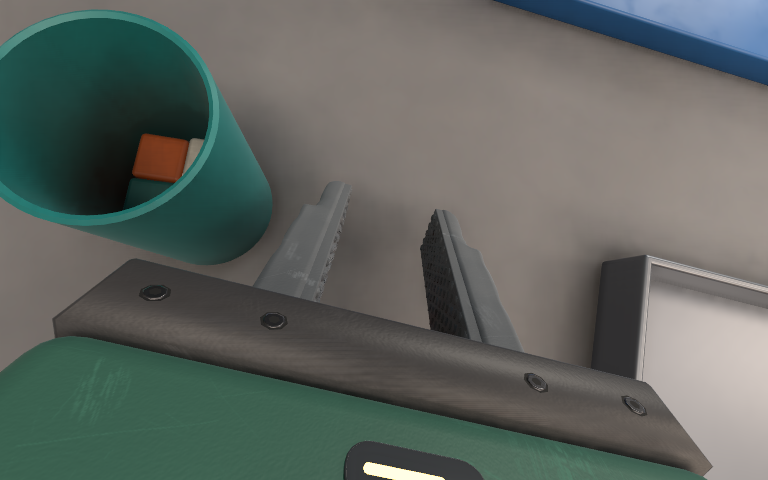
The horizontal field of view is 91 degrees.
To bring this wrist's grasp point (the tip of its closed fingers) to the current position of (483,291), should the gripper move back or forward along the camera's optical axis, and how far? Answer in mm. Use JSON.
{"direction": "back", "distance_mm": 65}

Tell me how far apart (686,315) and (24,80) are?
32.3cm

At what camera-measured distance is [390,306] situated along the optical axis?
209 mm

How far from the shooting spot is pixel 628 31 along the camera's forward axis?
0.25 m

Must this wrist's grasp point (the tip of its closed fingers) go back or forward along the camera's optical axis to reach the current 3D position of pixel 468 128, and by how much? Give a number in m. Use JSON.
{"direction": "forward", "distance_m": 0.048}

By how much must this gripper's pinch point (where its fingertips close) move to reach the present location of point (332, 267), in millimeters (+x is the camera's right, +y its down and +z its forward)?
(-30, 26, 23)

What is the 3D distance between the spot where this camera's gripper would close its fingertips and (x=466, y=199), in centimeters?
6.3

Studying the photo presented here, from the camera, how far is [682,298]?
22.7 centimetres

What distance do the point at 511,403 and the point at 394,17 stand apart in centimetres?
24.4

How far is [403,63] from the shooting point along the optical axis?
23.5cm

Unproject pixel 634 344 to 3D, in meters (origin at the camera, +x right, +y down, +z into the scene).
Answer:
(0.125, 0.052, 0.189)

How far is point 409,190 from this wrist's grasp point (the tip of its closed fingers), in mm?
43

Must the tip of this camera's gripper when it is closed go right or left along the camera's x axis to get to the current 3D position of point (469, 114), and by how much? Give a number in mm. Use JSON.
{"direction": "right", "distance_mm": 51}

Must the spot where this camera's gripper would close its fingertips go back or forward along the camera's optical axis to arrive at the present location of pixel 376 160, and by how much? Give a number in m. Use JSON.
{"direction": "forward", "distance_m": 0.037}

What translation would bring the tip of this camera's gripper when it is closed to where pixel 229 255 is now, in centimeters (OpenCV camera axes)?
(-7.9, 1.8, 0.5)

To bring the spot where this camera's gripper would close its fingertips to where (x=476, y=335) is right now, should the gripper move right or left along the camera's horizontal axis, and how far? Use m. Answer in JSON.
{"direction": "right", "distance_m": 0.023}

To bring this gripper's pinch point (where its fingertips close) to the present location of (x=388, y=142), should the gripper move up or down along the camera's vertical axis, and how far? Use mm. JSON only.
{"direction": "up", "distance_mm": 47}

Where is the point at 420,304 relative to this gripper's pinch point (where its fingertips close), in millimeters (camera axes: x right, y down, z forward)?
(19, 46, 25)

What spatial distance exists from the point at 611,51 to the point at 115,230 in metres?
0.30

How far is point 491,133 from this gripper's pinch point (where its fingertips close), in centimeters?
9.9
